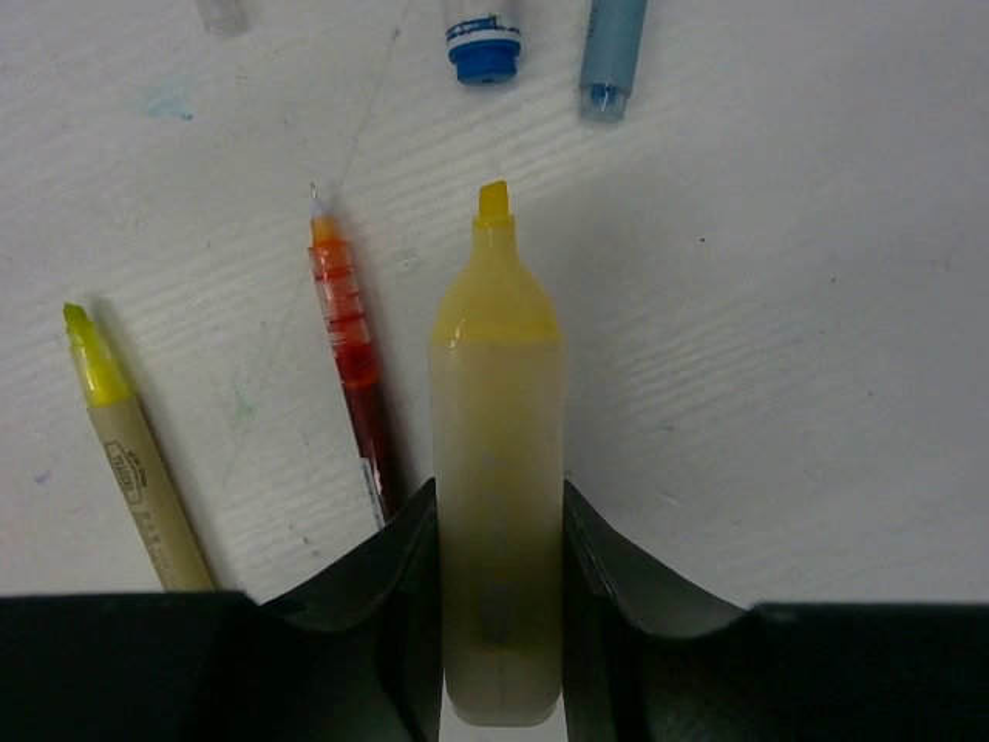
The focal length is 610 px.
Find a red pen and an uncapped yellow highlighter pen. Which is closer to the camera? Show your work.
Red pen: at (350, 371), depth ≈ 14.7 cm
Uncapped yellow highlighter pen: at (495, 449), depth ≈ 10.5 cm
Comparison: 10.5 < 14.7
Closer: uncapped yellow highlighter pen
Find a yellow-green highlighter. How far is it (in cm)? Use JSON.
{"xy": [121, 425], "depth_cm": 15.3}
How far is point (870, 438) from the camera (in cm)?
15.2
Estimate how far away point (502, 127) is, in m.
0.14
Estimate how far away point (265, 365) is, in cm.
15.5
